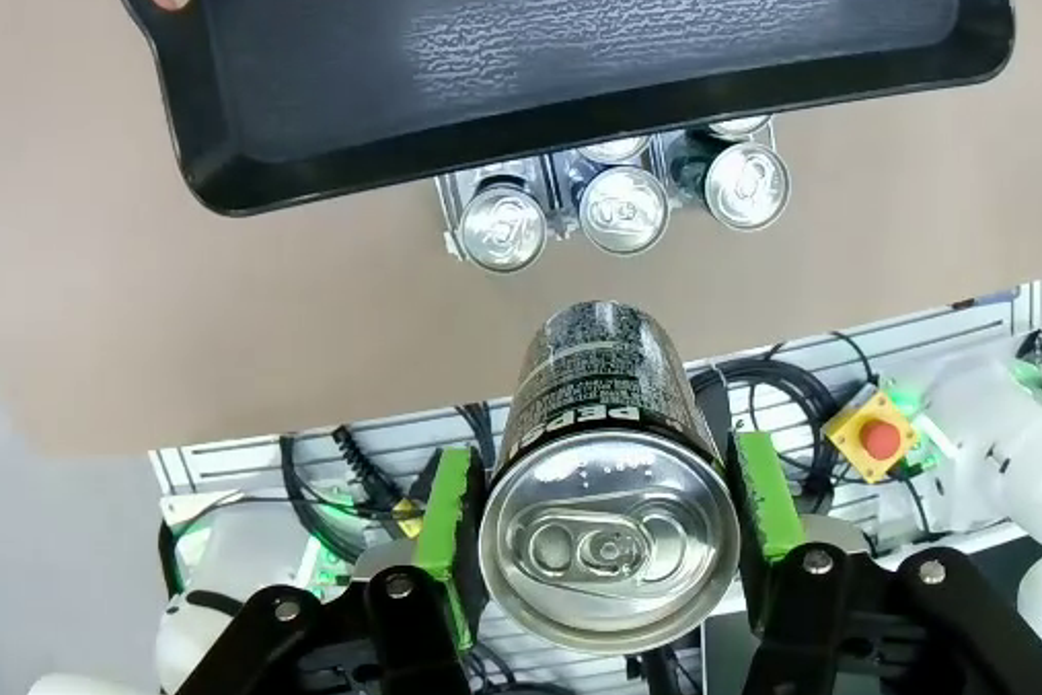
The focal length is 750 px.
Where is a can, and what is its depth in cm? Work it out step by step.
Pixel: (621, 202)
Edge pixels: (617, 167), (628, 254)
Apparent size = √((628 - 617)² + (254 - 167)²) = 88 px
Real size ≈ 5.1 cm
Distance = focal length · real size / apparent size = 750 · 5.1 / 88 = 43.5 cm
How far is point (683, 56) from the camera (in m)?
0.315
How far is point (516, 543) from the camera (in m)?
0.131
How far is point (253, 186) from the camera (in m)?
0.323
